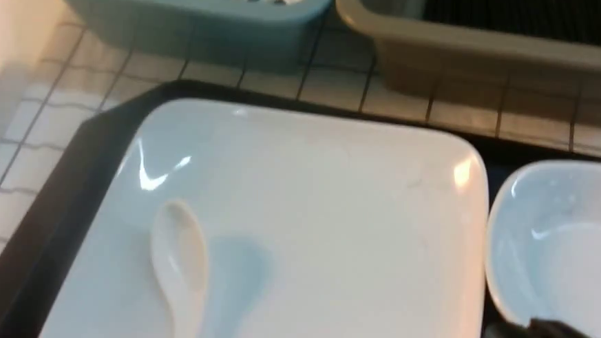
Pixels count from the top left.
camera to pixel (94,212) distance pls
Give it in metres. About 0.406 m.
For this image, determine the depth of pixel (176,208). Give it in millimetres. About 407 mm.
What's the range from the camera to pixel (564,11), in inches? About 19.0 in.
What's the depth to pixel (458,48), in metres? About 0.372 m.
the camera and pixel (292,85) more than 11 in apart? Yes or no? Yes.
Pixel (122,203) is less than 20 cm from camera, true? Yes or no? No.
